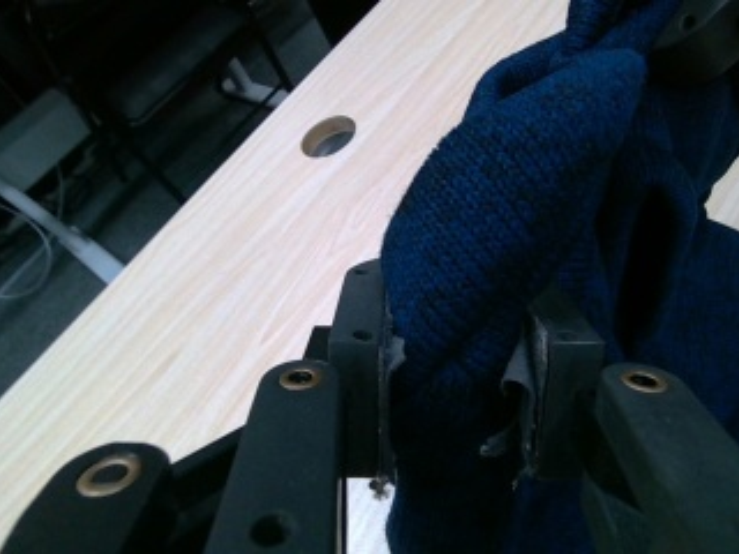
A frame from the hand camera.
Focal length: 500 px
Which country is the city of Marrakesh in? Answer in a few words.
Morocco
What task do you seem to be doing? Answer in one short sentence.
I seem to be handling a dark blue knit cloth item over a table.
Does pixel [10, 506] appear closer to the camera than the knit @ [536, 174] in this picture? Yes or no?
no
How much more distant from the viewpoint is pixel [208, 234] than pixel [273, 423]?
roughly 35.0 centimetres
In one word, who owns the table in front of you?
Unknown
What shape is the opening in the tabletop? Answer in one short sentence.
The opening in the tabletop is round.
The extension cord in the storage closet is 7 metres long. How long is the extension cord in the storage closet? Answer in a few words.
7 metres
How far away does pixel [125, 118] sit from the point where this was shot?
roughly 114.0 centimetres
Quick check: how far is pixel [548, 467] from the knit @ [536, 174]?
roughly 4.7 centimetres
